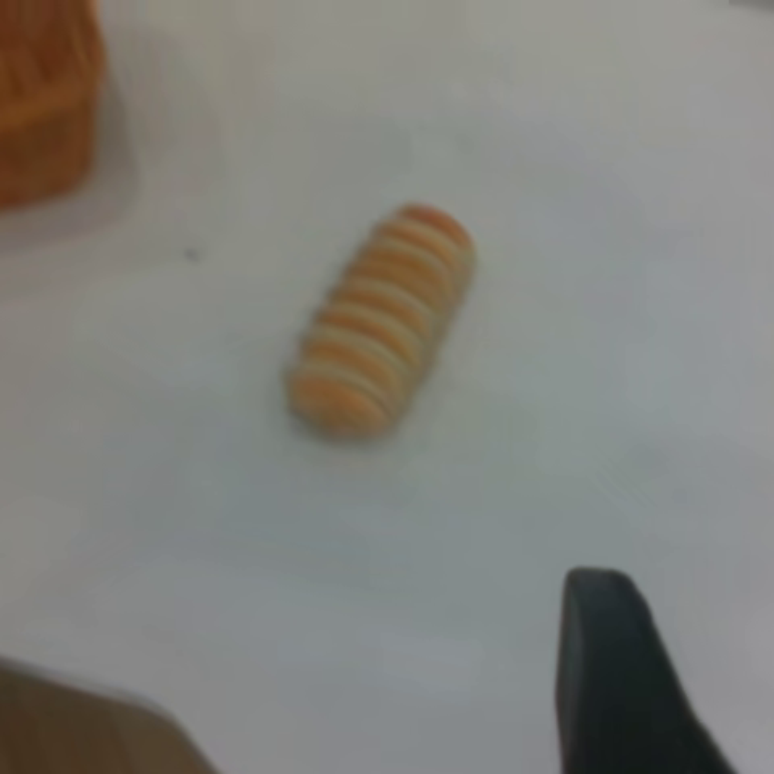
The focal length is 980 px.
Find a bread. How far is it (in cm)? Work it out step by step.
Position in the image: (381, 321)
Edges: (330, 290), (436, 354)
Span in the image = sqrt((436 - 330)^2 + (354 - 290)^2) = 124 px
Physical span ≈ 6.4 cm
Distance from the camera = focal length * physical span / span in the image = 980 * 6.4 / 124 = 50.6 cm
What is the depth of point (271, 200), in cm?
59.1
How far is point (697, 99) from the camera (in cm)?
64.7
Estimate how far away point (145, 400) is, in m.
0.51
